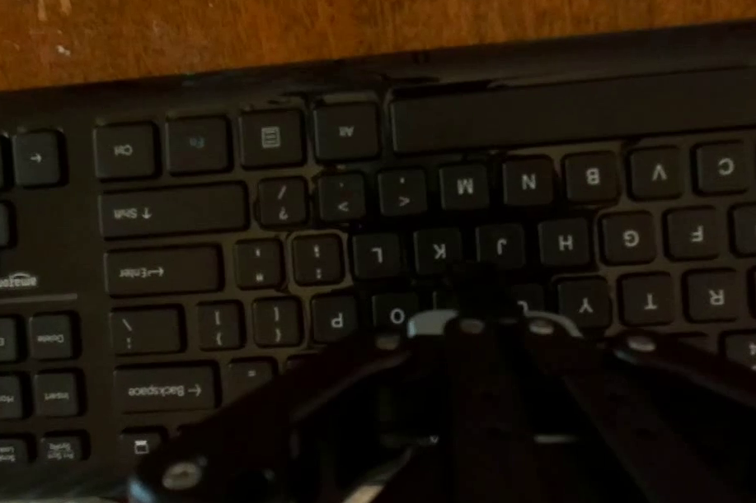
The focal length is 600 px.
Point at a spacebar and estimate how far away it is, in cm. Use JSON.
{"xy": [711, 100], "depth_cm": 17.7}
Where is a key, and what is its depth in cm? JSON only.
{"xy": [344, 123], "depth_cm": 18.7}
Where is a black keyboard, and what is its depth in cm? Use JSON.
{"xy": [113, 244], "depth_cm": 19.6}
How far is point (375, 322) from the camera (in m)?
0.188
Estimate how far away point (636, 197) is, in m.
0.180
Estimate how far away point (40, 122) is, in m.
0.199
